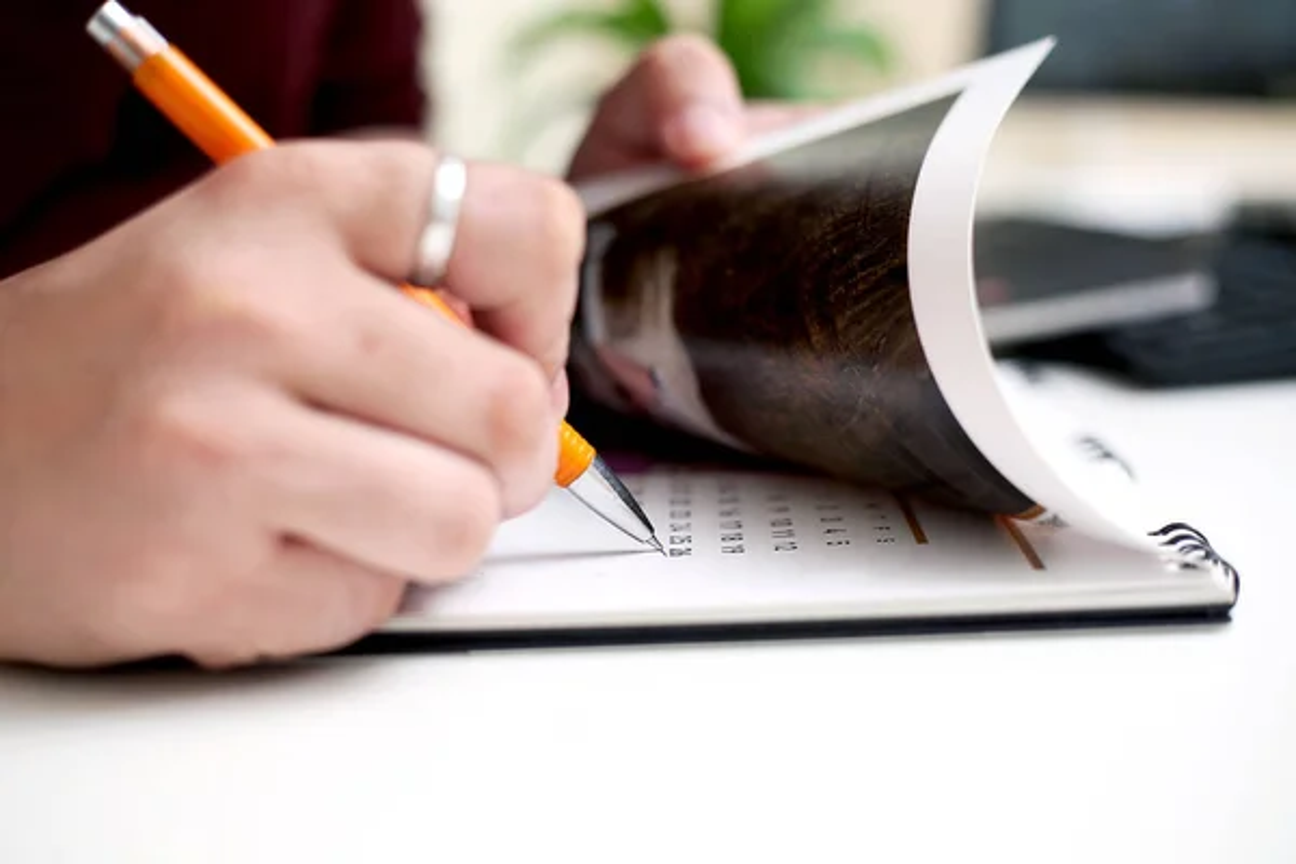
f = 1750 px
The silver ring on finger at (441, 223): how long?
1.9 centimetres
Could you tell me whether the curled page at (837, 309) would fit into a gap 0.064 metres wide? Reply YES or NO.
NO
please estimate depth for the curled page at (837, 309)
30.4 centimetres
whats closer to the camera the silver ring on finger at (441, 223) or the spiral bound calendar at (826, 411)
The silver ring on finger
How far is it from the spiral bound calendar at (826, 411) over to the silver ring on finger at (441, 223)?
8.8 centimetres
